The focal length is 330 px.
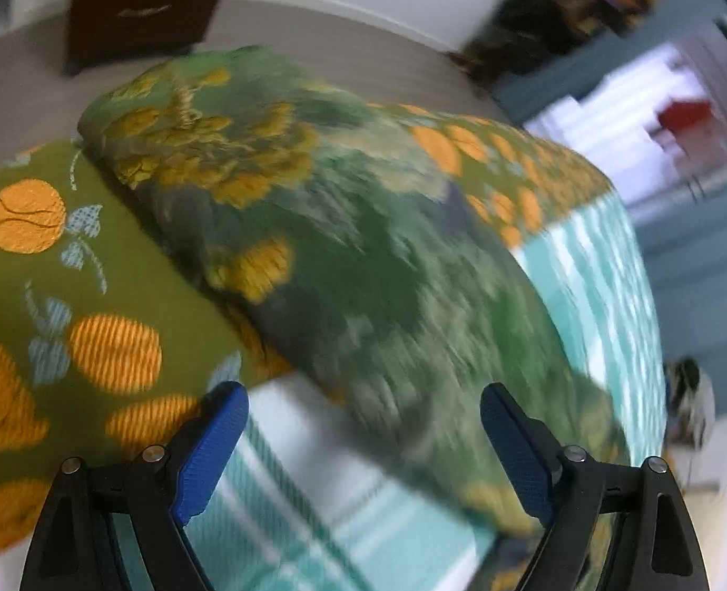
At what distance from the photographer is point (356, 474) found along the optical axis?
136mm

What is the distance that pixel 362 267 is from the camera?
0.424ft

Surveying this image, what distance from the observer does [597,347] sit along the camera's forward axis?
0.380 m

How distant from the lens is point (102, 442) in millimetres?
72

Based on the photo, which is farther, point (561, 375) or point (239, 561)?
point (561, 375)

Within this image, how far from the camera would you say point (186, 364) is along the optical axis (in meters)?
0.102

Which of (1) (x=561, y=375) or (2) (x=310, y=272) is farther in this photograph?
(1) (x=561, y=375)

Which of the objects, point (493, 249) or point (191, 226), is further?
point (493, 249)

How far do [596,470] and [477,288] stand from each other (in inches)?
4.88

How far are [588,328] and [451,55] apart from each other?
219.9 centimetres

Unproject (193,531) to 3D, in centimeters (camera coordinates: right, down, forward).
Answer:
(-6.3, 8.7, 8.4)

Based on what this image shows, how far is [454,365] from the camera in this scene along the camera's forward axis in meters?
0.146

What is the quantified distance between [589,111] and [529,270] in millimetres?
3657

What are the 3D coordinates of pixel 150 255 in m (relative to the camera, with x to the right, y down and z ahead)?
(-0.080, -0.015, 0.103)

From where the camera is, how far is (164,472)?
0.062 meters

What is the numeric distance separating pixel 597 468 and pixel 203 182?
6.39 inches

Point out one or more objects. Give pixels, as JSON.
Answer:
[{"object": "dark wooden cabinet", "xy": [144, 2]}]

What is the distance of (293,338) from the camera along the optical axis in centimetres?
11.7
